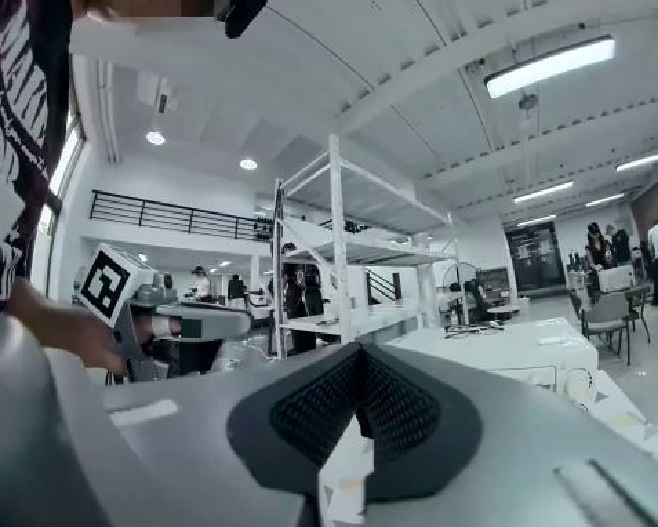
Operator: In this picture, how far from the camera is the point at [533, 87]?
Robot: Roughly 100 centimeters from the viewpoint.
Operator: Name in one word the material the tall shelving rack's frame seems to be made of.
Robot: Metal
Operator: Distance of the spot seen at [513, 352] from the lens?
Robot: 27 centimeters, roughly.
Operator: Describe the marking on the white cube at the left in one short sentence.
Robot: It has a black and white square marker pattern, like a fiducial tag.
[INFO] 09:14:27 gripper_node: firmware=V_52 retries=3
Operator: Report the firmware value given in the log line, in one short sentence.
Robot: The firmware value is V_52.
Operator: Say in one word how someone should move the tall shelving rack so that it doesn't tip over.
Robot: Slowly
